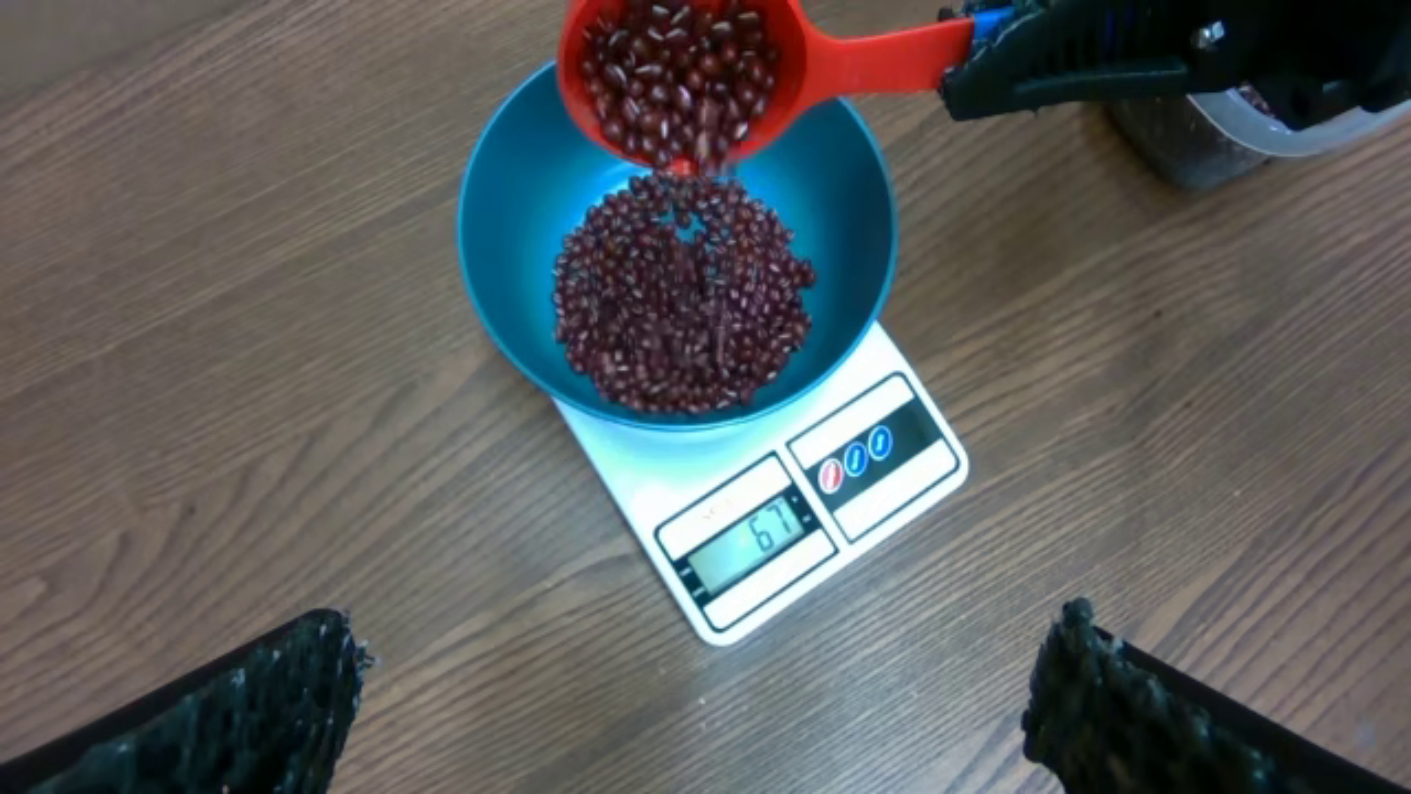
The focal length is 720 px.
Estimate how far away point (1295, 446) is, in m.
0.37
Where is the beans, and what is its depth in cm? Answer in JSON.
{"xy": [677, 298], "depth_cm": 31.8}
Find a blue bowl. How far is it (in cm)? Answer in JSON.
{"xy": [849, 210], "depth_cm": 30.5}
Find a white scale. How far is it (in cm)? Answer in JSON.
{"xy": [896, 477], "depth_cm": 33.8}
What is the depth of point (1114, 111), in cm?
41.0
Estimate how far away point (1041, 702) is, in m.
0.10
